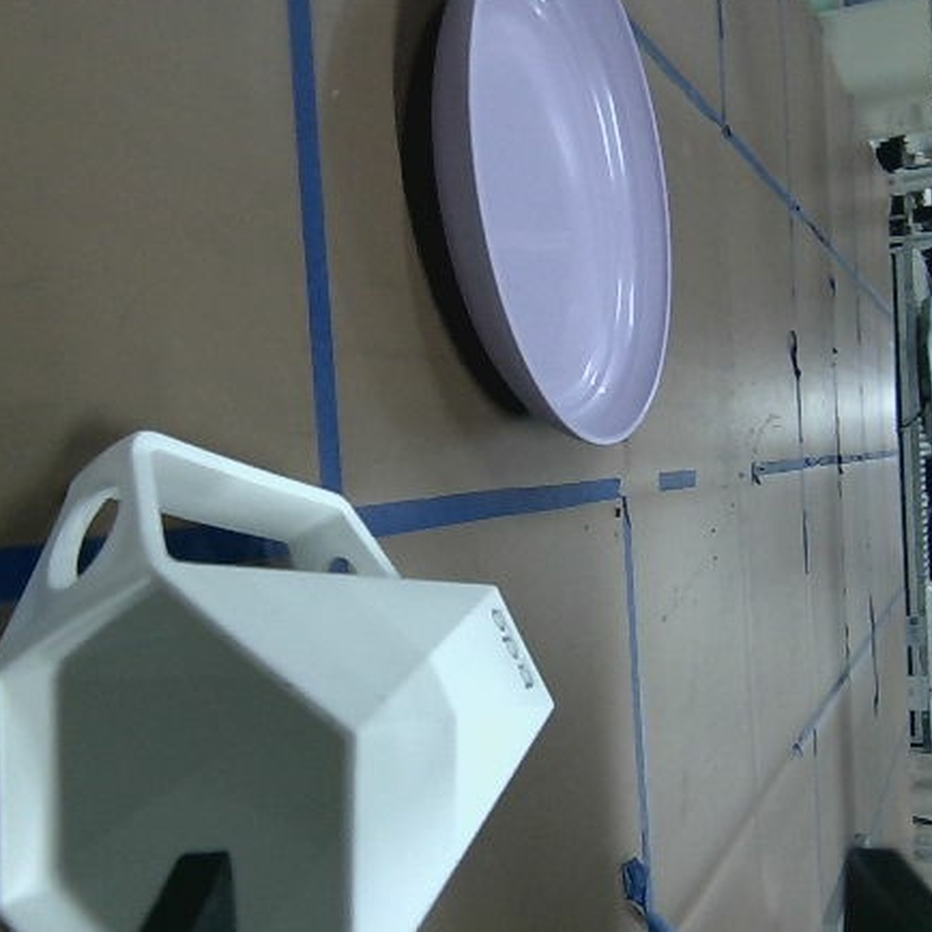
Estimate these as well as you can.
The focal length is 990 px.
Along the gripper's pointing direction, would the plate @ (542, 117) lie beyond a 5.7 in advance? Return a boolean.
true
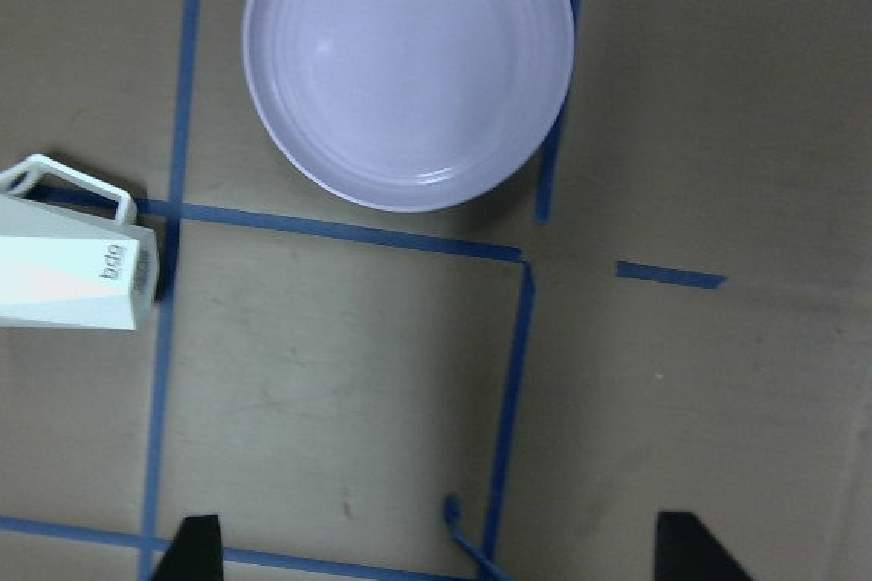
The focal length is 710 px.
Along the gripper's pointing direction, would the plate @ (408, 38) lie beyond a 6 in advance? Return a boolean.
true
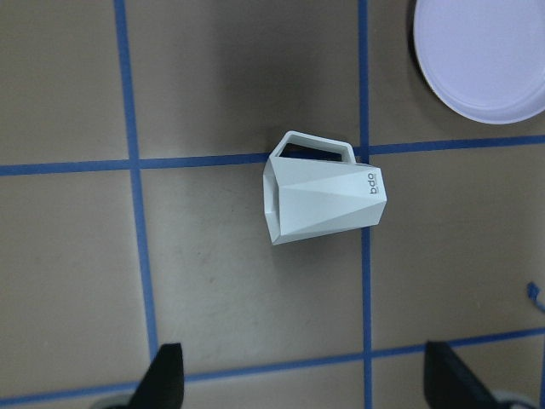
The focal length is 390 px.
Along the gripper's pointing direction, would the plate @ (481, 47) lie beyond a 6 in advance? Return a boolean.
true
